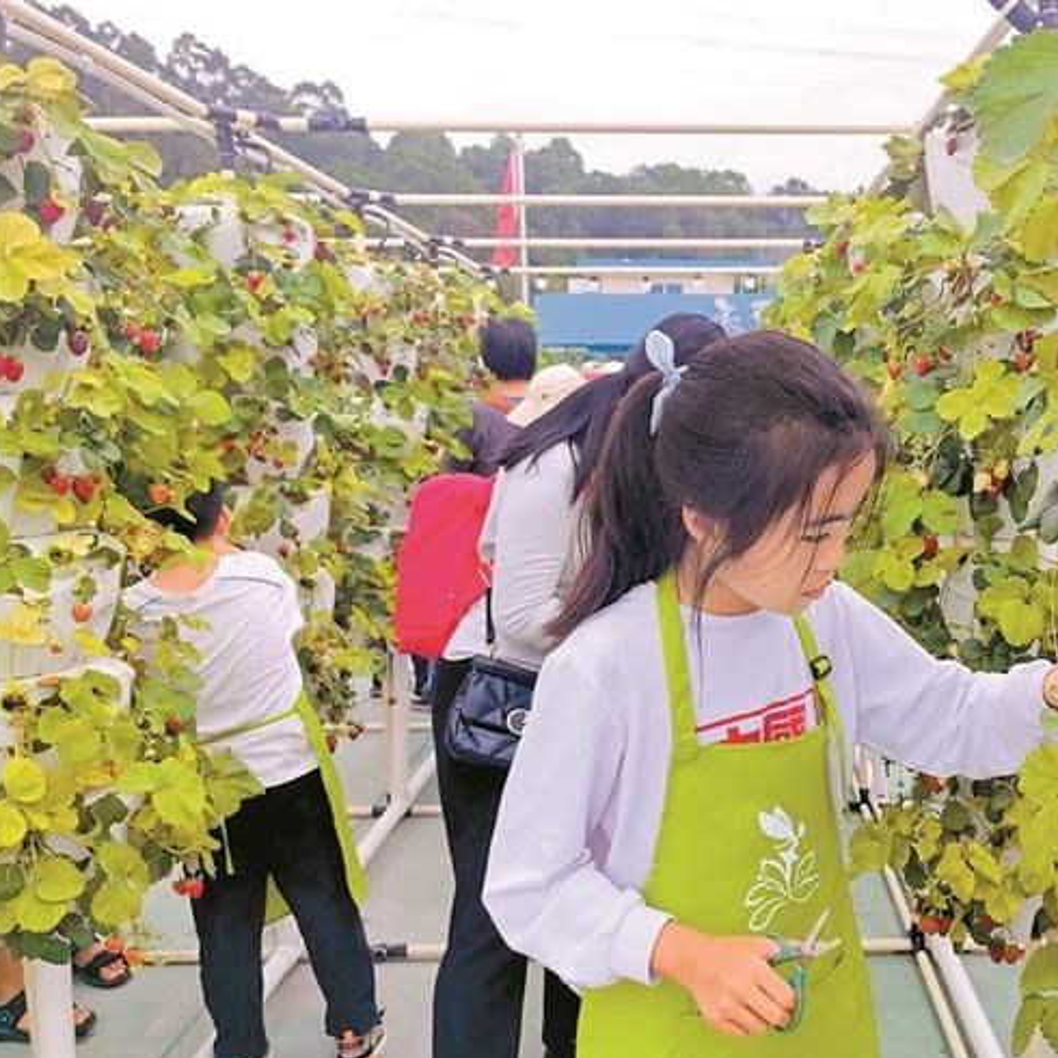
Next: the spot at pixel 523,460 or the red backpack, which is closer to the camera?
spot at pixel 523,460
How far away does the scissors sit from the point where this was shot (metres)? Leave out the unit.
1.94
Checking: how far is the black shoulder bag from my camera right now (metres)? Leave out the unit.
2.71
In terms of depth, which comes first from the camera: the spot at pixel 275,815 or the spot at pixel 657,838?
spot at pixel 657,838
Determine the distance from the scissors located at 802,961 to the red backpack located at 439,562. I need it in metres. Leave out the unit.
1.40
What's the depth to the spot at pixel 769,765 (metres)? Leave out the unit.
1.97
